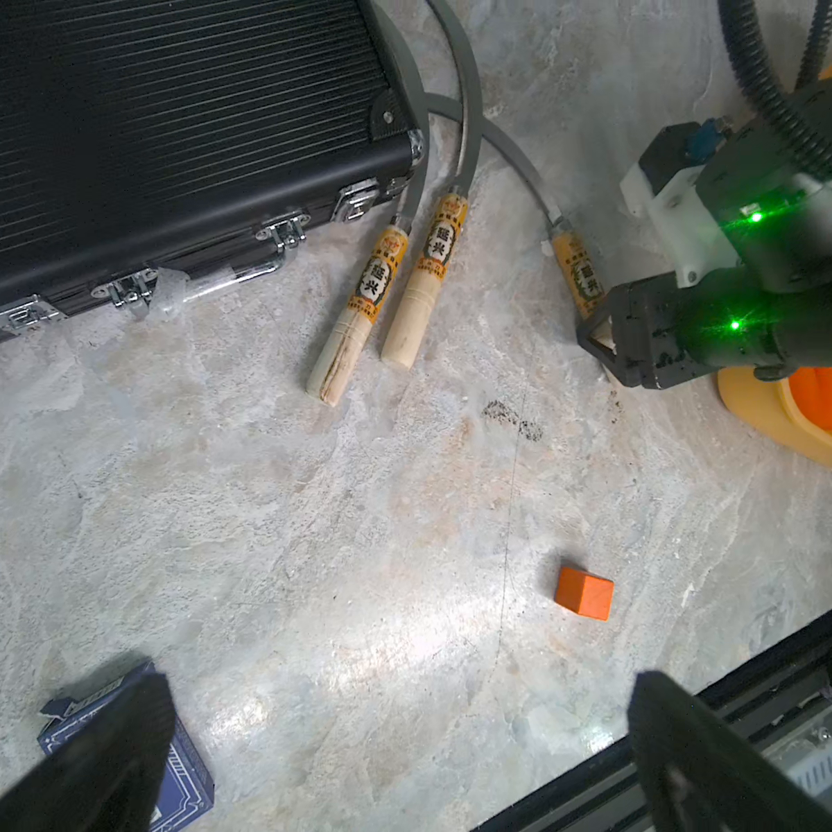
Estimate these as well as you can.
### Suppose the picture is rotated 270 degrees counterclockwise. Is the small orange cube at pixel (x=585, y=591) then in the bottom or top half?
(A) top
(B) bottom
(B) bottom

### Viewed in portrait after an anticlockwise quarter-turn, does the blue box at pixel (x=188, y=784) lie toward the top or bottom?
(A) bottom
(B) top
(A) bottom

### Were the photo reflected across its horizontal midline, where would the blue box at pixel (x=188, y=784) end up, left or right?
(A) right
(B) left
(B) left

